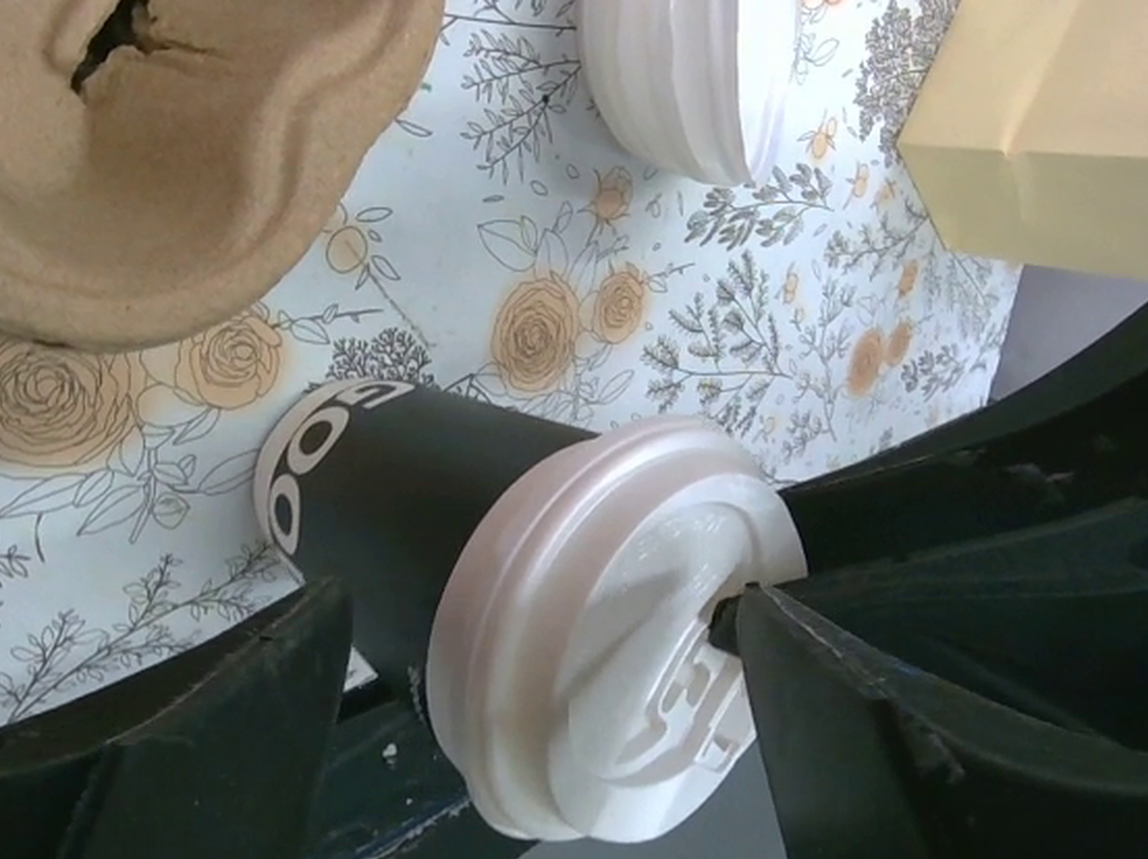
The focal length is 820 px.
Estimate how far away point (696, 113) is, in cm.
22.1
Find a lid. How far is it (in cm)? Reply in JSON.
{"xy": [590, 714], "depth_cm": 14.6}
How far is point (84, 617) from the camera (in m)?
0.200
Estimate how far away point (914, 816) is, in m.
0.078
